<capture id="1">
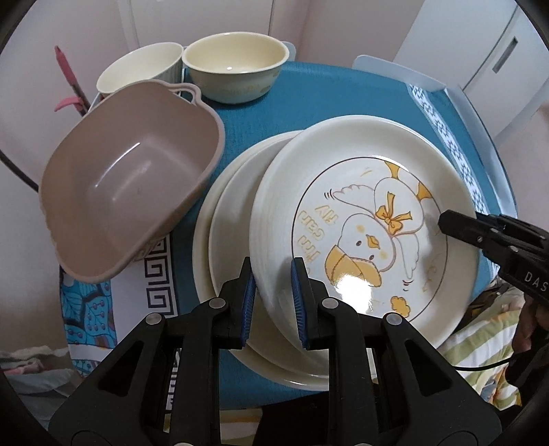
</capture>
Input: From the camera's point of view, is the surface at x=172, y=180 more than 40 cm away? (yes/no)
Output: No
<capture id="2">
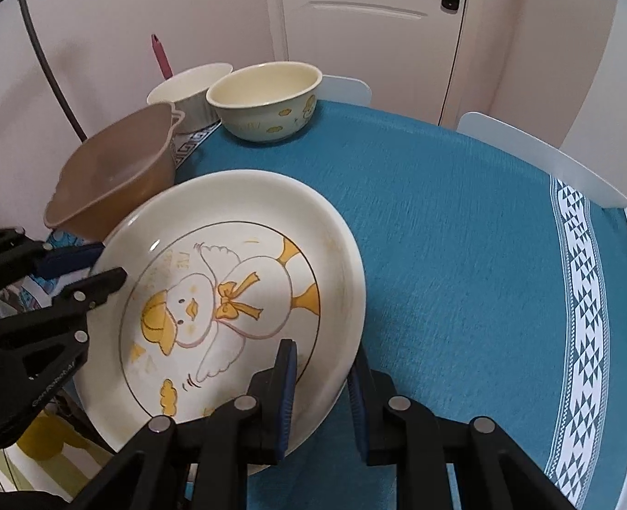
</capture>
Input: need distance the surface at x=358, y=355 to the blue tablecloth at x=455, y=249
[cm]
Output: 11.2 cm
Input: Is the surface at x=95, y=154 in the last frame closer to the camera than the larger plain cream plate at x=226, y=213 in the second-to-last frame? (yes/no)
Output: No
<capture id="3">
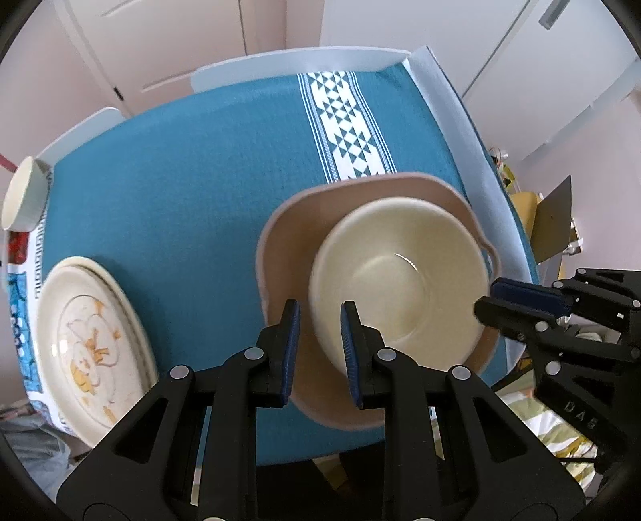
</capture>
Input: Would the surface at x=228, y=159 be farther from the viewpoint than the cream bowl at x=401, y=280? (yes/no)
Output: Yes
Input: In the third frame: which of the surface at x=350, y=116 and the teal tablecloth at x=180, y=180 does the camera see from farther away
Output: The surface at x=350, y=116
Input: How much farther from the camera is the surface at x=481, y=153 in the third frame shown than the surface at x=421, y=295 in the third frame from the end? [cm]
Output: 6.6 cm
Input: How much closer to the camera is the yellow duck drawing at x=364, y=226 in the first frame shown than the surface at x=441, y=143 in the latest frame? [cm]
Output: 7.5 cm
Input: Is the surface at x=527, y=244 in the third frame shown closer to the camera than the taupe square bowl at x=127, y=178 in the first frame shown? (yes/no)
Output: No
